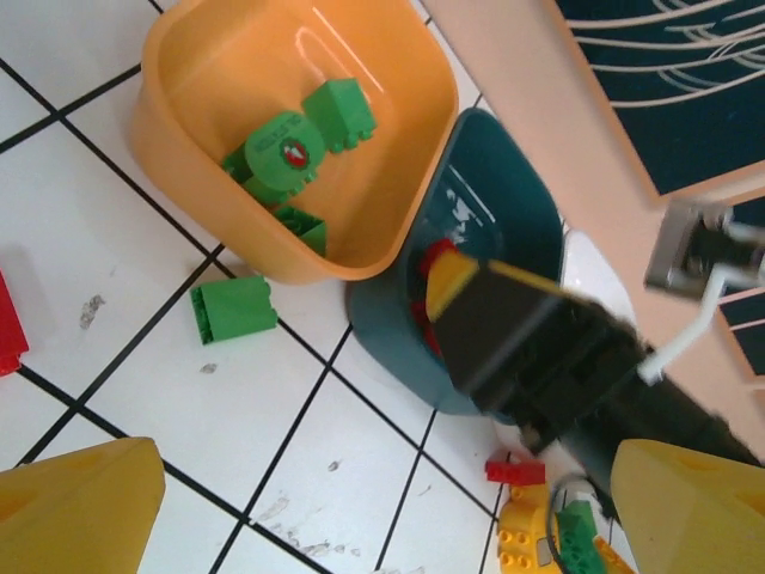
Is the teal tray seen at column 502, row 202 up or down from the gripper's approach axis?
Down
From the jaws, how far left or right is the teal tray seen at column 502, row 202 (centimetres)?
11.6 cm to the right
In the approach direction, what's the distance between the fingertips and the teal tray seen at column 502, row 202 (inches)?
About 15.1 in
